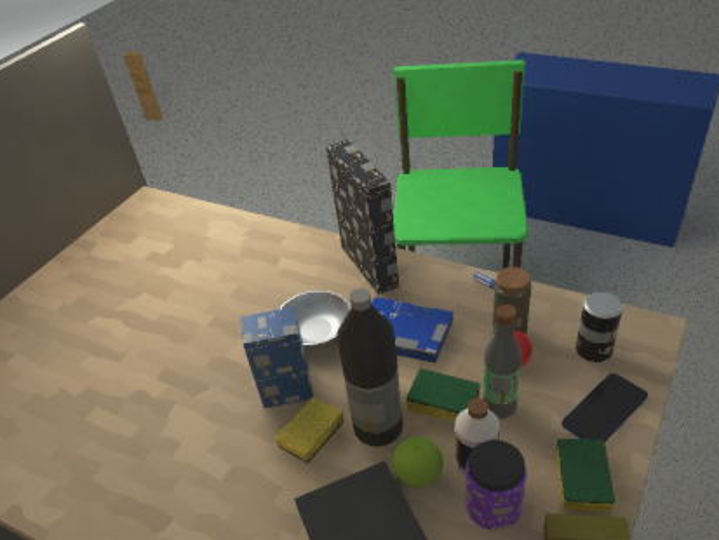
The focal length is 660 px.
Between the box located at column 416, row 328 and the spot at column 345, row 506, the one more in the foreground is the spot at column 345, row 506.
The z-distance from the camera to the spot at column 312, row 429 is 112.8 cm.
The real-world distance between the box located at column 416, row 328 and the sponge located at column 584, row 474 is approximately 42.2 cm.
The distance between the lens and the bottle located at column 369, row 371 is 99.4 cm.
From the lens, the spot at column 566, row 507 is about 98.7 cm away.
